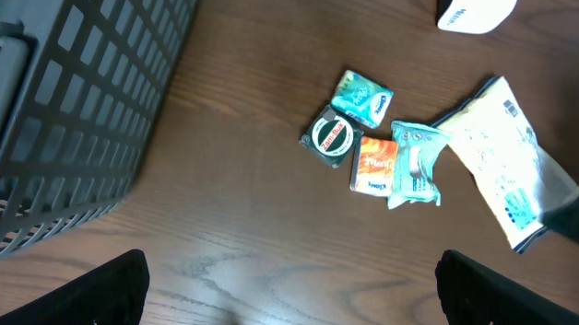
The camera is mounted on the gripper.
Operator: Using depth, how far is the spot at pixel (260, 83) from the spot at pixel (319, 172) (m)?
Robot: 0.152 m
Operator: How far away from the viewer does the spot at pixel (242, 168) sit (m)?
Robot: Roughly 0.416 m from the viewpoint.
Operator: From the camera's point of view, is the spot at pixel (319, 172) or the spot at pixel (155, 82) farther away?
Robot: The spot at pixel (319, 172) lies farther out.
